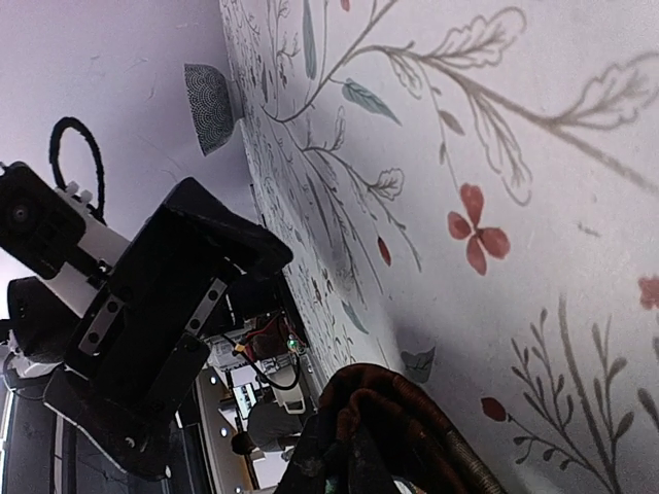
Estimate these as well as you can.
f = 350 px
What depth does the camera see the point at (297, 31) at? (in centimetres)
That's 10.8cm.

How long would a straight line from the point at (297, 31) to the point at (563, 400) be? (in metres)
That's roughly 0.128m.

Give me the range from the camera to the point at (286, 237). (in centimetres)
30.8cm.

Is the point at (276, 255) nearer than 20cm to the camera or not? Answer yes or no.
Yes

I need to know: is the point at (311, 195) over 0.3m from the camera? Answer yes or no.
No

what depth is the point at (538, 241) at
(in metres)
Somewhere near 0.040m.

